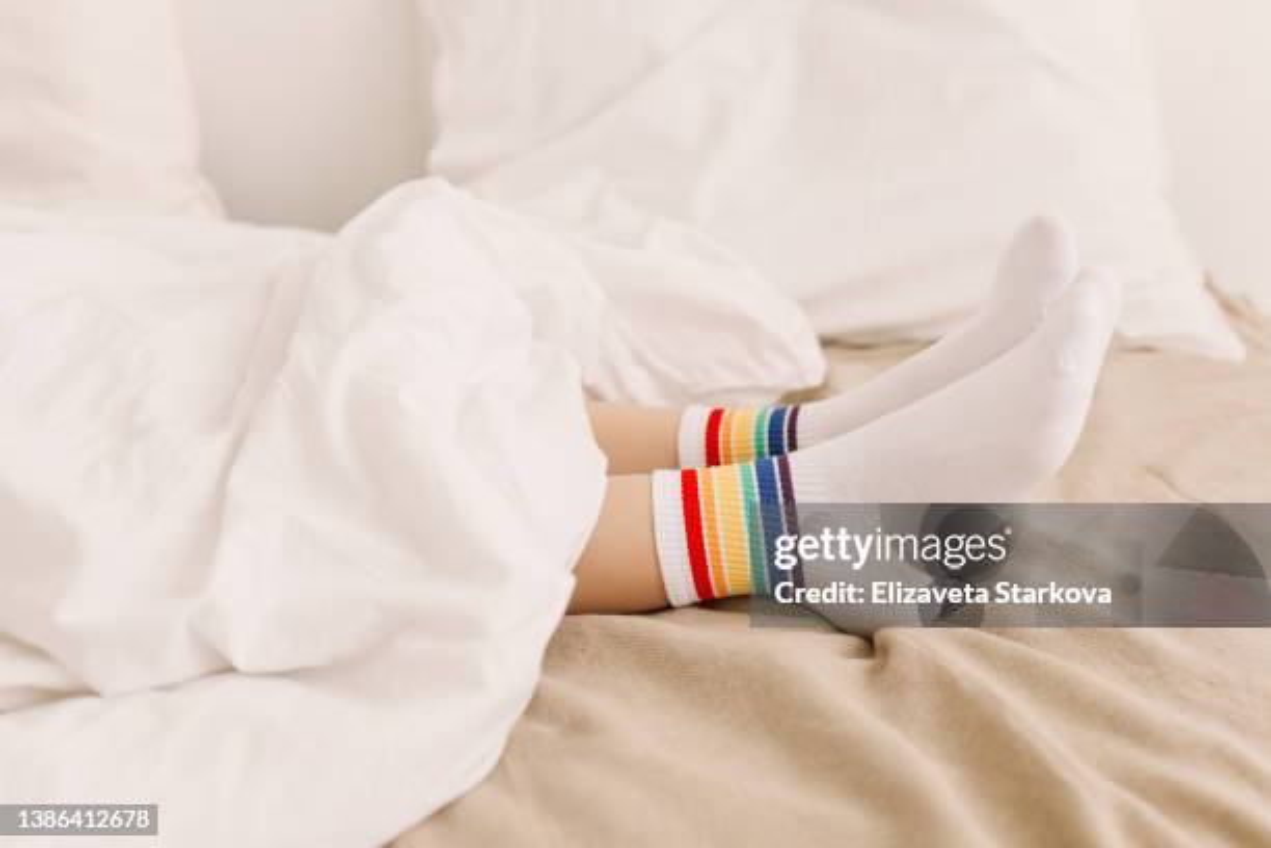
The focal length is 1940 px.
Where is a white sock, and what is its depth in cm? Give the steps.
Position in the image: (894, 454)
Edges: (661, 562), (1105, 350)
Span in pixels = sqrt((1105 - 661)**2 + (562 - 350)**2) = 492 px
Real span ~ 26.5 cm
Depth = focal length * real span / span in pixels = 1940 * 26.5 / 492 = 104.5 cm
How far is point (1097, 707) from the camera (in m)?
0.933
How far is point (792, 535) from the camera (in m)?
1.040
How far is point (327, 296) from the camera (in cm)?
107.4
